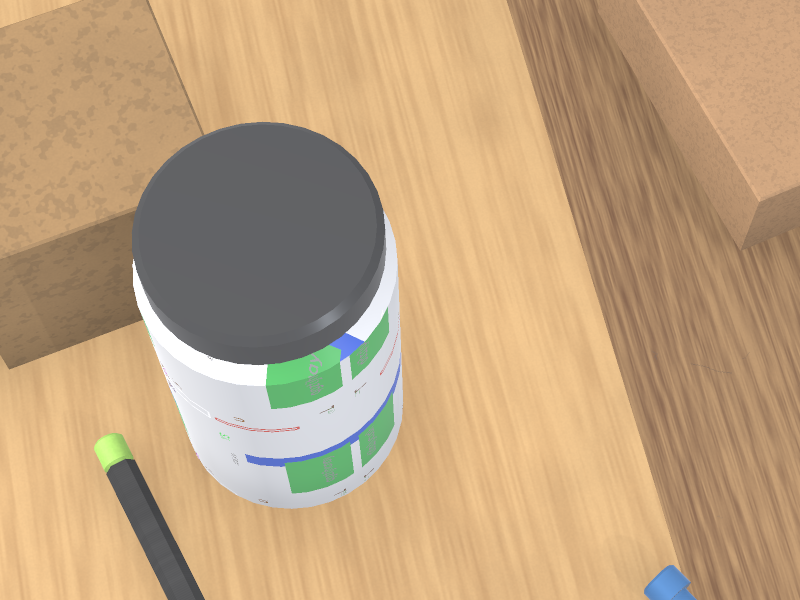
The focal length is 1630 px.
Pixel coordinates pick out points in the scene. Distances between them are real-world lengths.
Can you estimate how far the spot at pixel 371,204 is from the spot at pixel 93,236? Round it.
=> approx. 4 in
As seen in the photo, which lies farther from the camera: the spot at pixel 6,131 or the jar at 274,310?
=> the spot at pixel 6,131
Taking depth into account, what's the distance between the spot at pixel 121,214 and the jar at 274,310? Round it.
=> approx. 4 in
